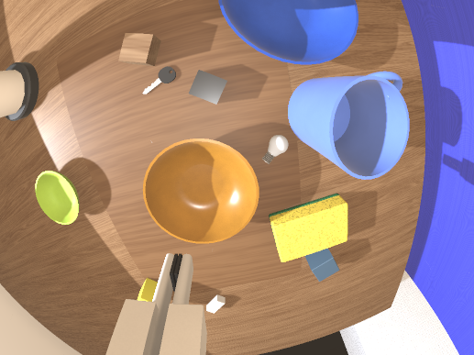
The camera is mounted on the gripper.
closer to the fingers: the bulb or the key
bulb
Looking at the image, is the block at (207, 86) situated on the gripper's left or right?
right
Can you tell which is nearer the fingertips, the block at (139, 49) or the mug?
block
